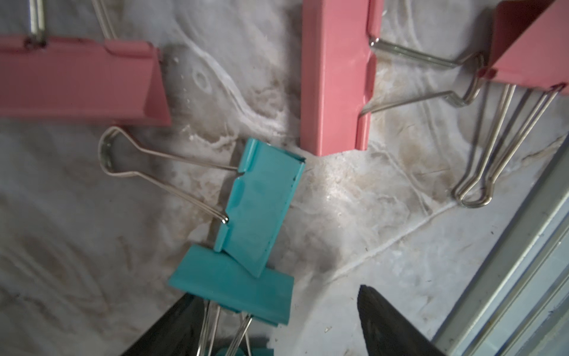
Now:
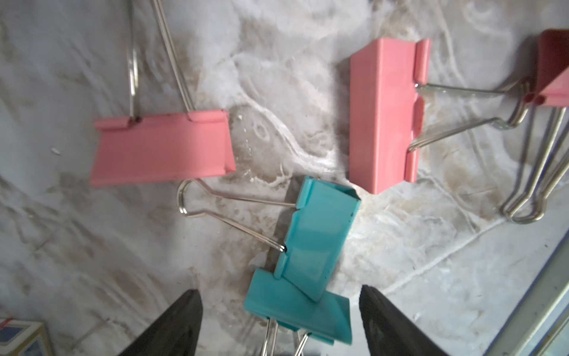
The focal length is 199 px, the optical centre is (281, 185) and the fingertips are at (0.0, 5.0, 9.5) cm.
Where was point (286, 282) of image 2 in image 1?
[226, 257]
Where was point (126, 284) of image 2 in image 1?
[39, 254]
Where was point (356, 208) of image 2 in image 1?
[299, 172]
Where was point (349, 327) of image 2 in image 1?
[289, 308]
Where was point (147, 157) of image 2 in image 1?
[47, 88]
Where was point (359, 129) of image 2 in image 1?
[308, 86]
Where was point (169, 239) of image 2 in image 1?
[92, 202]
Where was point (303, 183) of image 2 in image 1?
[246, 143]
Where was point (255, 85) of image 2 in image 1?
[194, 22]
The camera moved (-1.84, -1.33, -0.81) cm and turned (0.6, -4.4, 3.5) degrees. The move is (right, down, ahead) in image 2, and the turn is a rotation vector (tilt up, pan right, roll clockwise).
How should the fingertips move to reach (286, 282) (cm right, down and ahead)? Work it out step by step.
In image 1: (226, 257)
Lens distortion: small
Without the rotation = (226, 257) rotated by (-0.6, 4.4, -3.5) degrees = (246, 261)
Disparity in x = 246 - 286 = -40 px
Pixels from centre = 246 - 281 = -35 px
Depth = (focal length × move right - pixels from centre × move ahead) / disparity = (199 × (-1.84) - (-35) × (-0.81)) / (-40) = (-366.16 - 28.35) / (-40) = -394.51 / (-40) = 9.9 cm
Right of the camera ≈ 0.3 cm
Down from the camera ≈ 4.5 cm
From the fingertips = (right, down, depth) - fingertips = (0.3, 4.5, 9.9) - (0.0, 5.0, 9.5) = (0.3, -0.5, 0.4) cm
Between the fingers? maybe
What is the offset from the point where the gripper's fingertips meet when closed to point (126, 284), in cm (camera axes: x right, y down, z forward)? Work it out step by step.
In image 1: (39, 254)
Lens distortion: small
Without the rotation = (39, 254) rotated by (-0.6, 4.4, -3.5) degrees = (77, 264)
Disparity in x = 77 - 126 = -49 px
Pixels from centre = 77 - 281 = -204 px
Depth = (focal length × move right - pixels from centre × move ahead) / disparity = (199 × (-1.84) - (-204) × (-0.81)) / (-49) = (-366.16 - 165.24) / (-49) = -531.4 / (-49) = 10.8 cm
Right of the camera ≈ -8.4 cm
Down from the camera ≈ 5.0 cm
From the fingertips = (right, down, depth) - fingertips = (-8.4, 5.0, 10.8) - (0.0, 5.0, 9.5) = (-8.4, 0.0, 1.3) cm
Between the fingers? no
